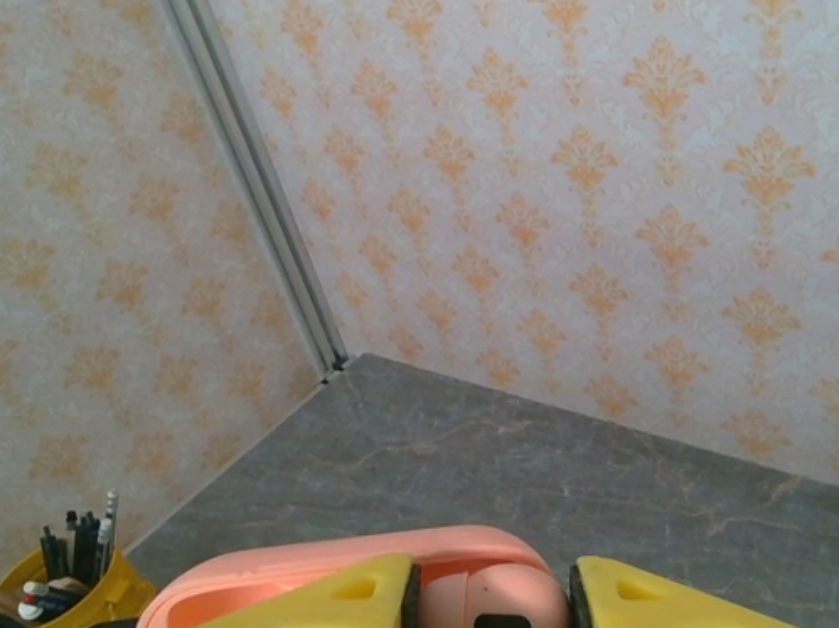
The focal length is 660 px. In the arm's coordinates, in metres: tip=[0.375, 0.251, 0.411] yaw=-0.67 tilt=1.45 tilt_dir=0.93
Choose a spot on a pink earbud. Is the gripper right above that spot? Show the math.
Pink earbud: pixel (494, 623)
Where the gripper would land: (501, 589)
Offset right in the picture ≈ -0.001 m
Offset up in the picture ≈ -0.003 m
Picture right, in the arm's axes = (cos(yaw), sin(yaw)) = (cos(-0.67), sin(-0.67)) = (0.784, -0.621)
Picture up, in the arm's axes = (-sin(yaw), cos(yaw)) = (0.621, 0.784)
Move = offset right × picture right + offset up × picture up = -0.001 × (0.784, -0.621) + (-0.003) × (0.621, 0.784) = (-0.003, -0.002) m
New position = tip + move = (0.375, 0.251) + (-0.003, -0.002) = (0.372, 0.249) m
Distance to move = √((-0.003)² + (-0.002)²) = 0.004 m
Lined up (within 0.02 m)? 0.004 < 0.02, so yes
